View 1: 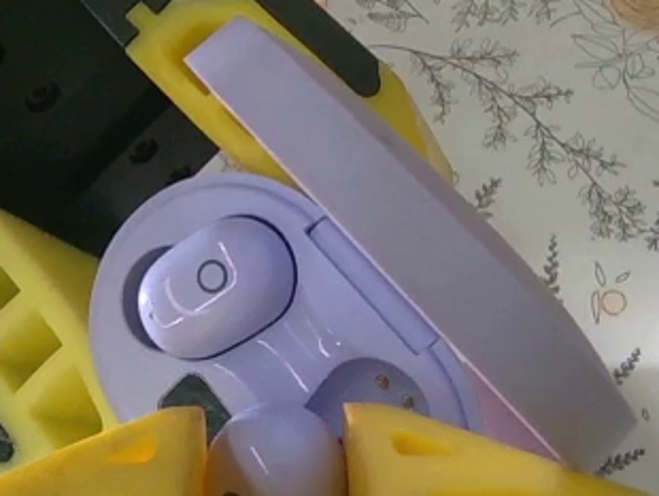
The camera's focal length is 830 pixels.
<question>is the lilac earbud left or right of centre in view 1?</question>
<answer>left</answer>
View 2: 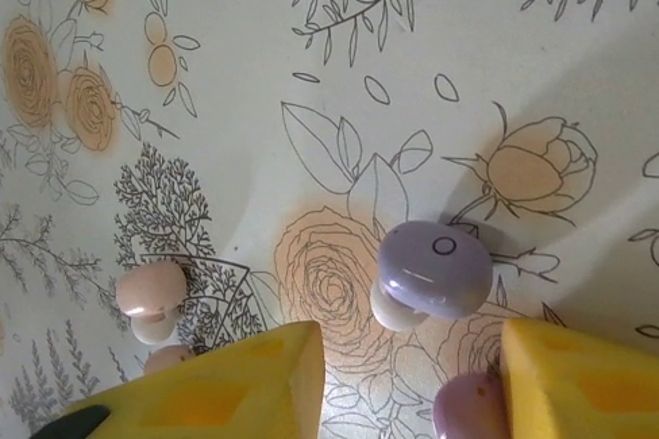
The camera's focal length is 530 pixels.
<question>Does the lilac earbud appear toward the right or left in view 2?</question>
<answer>right</answer>
